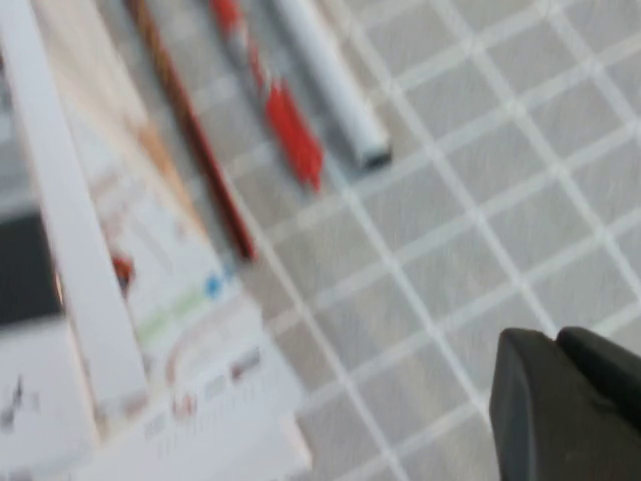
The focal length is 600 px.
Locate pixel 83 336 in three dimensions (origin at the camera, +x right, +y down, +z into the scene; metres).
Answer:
(-0.087, 0.033, 0.232)

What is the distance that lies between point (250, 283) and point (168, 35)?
0.127 meters

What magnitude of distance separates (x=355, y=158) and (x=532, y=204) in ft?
0.287

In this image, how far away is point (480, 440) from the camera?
27.5cm

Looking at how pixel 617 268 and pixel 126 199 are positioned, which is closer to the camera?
pixel 126 199

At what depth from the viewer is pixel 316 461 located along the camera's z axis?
26.9 centimetres

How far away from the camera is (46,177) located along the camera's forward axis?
0.240m

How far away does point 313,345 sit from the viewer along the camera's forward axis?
0.278 m

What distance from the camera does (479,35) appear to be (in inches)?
11.97

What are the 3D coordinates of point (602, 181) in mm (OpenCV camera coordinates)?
(139, -32, 295)

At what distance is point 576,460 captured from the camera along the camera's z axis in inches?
2.84

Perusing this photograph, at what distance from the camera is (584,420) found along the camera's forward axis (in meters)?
0.082

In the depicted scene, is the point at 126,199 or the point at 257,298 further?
the point at 257,298

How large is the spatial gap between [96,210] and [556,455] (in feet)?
0.683

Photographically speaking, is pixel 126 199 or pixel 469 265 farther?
pixel 469 265

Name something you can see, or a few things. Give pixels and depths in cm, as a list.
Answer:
- pencil (191, 131): 28.8 cm

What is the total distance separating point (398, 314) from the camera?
0.282 metres

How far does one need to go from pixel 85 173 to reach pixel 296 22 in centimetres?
12.9
